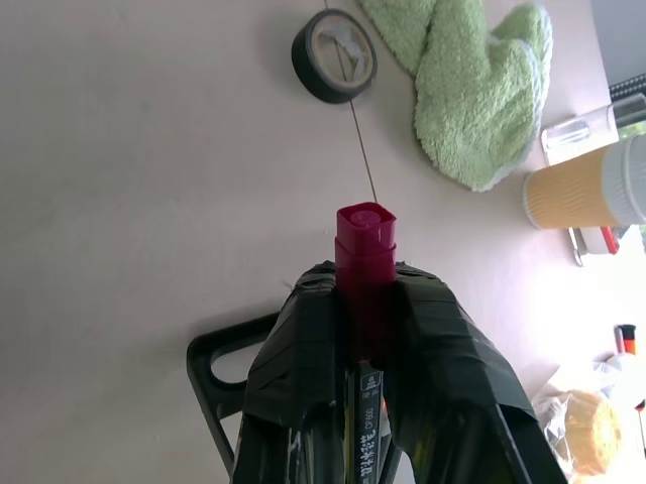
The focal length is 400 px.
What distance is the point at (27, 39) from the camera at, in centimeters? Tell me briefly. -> The estimated depth of the point at (27, 39) from the camera is 15.8 centimeters.
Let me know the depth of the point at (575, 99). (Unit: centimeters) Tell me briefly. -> The camera is separated from the point at (575, 99) by 37.6 centimeters.
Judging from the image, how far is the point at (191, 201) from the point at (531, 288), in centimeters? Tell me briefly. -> The estimated distance from the point at (531, 288) to the point at (191, 201) is 27.7 centimeters.
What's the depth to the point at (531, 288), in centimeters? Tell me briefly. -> The camera is separated from the point at (531, 288) by 32.5 centimeters.
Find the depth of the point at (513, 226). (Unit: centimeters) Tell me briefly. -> The point at (513, 226) is at a depth of 32.0 centimeters.
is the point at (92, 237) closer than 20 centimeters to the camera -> Yep.
